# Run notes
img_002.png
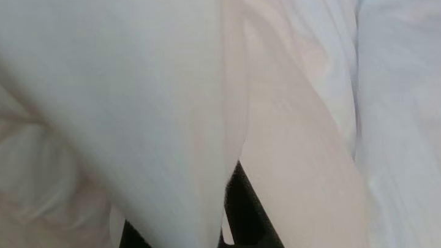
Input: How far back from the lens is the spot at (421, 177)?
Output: Approx. 465 mm
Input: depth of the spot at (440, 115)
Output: Approx. 539 mm
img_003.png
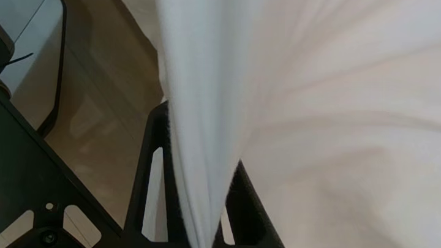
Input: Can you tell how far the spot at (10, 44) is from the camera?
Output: Approx. 554 mm
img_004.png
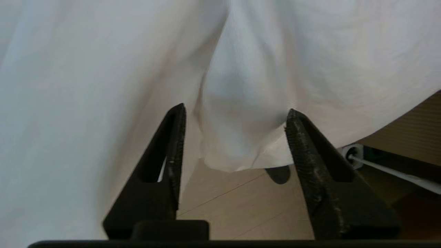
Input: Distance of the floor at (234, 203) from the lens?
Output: Approx. 887 mm
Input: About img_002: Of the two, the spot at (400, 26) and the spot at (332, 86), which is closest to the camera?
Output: The spot at (332, 86)
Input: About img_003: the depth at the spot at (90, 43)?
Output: Approx. 798 mm
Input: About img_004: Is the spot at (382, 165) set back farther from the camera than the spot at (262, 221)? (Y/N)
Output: N
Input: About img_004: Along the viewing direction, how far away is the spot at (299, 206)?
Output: Approx. 989 mm
